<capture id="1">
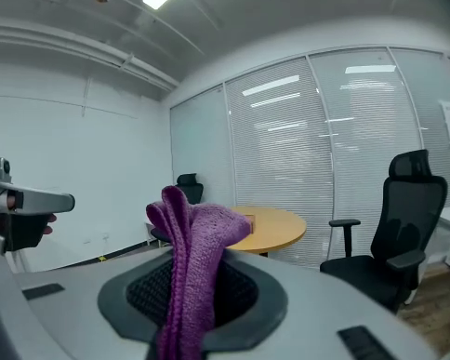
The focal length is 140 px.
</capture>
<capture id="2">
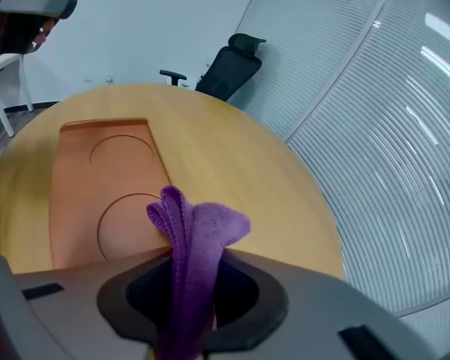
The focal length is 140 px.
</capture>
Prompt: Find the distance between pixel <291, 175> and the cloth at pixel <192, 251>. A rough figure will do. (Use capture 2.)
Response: 0.5 m.

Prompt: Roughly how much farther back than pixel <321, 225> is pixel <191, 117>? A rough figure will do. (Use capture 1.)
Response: 0.7 m.

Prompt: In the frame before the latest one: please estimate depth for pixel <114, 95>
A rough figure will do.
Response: 1.5 m.

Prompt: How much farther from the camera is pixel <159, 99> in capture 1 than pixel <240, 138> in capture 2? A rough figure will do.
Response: 1.8 m.

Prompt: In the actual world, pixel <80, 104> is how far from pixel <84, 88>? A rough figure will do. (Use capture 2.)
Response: 1.6 m.

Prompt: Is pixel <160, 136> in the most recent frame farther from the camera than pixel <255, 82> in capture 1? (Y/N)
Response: N.

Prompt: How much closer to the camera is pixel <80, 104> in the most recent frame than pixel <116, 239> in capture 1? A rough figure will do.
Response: 1.3 m.

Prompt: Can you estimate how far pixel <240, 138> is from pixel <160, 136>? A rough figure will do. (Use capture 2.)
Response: 0.3 m.

